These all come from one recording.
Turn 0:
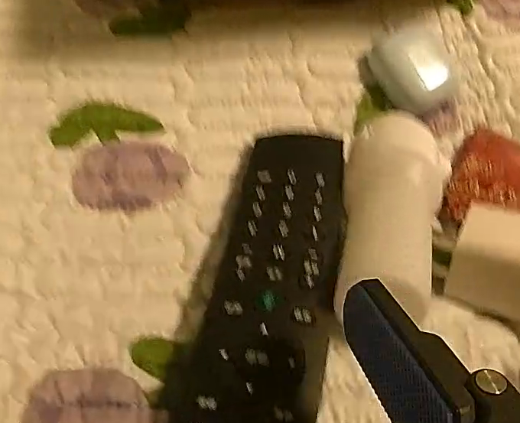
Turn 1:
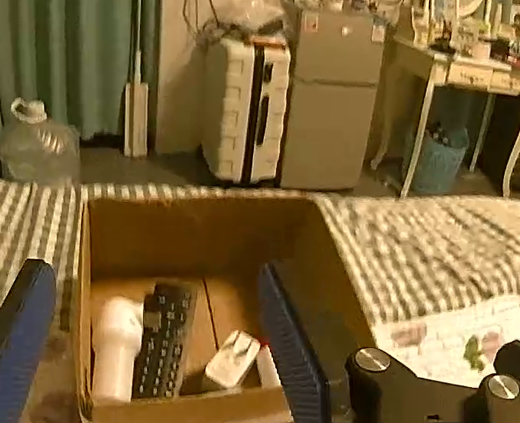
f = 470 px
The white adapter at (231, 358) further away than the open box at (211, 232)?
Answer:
No
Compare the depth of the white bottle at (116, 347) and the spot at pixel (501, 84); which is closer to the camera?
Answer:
The white bottle at (116, 347)
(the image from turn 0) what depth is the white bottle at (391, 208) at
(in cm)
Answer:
16.6 cm
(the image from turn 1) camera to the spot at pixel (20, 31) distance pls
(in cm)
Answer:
188.7 cm
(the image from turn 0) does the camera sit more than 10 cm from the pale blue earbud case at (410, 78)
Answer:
Yes
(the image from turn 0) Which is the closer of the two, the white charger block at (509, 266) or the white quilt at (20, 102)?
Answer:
The white charger block
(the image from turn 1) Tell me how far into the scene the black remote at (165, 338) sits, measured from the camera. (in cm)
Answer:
40.7 cm
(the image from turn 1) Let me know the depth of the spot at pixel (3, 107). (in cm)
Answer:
203.9 cm
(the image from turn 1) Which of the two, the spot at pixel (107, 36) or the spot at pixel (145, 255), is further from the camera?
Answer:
The spot at pixel (107, 36)
